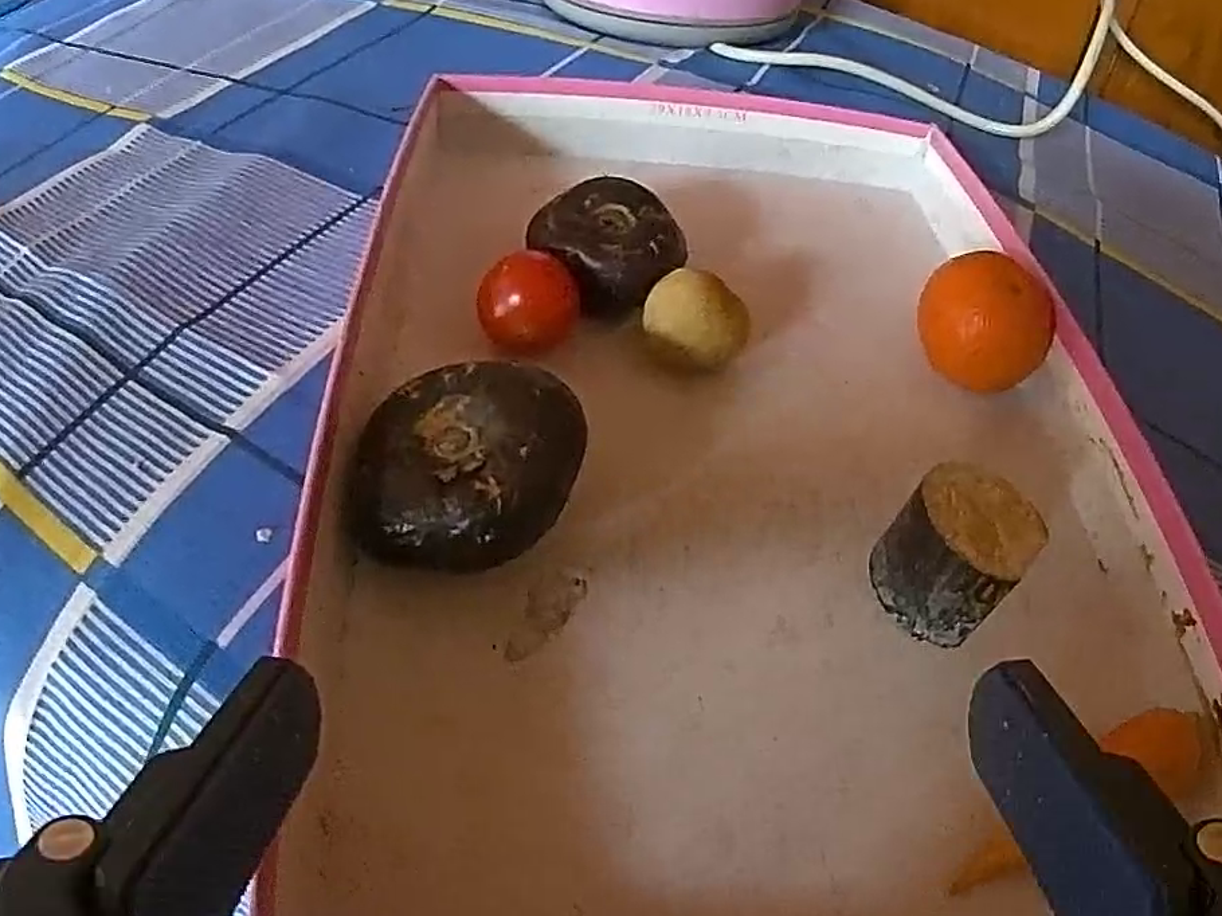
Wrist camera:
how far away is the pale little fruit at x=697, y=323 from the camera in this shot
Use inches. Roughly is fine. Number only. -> 8
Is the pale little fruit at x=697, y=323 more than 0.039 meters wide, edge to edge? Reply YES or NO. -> NO.
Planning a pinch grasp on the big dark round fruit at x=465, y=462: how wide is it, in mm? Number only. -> 45
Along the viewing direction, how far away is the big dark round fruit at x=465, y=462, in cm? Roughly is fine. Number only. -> 15
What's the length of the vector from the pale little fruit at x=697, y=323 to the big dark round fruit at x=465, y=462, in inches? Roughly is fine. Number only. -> 3
